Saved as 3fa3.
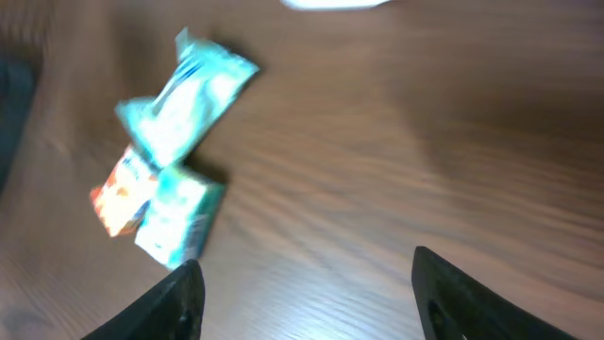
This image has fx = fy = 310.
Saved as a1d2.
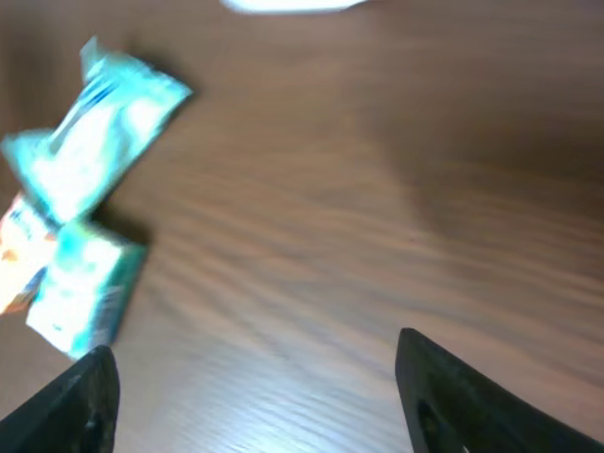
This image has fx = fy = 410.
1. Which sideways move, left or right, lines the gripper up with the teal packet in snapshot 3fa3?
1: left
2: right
1: left
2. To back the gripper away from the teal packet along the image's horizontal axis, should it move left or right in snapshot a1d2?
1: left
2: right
2: right
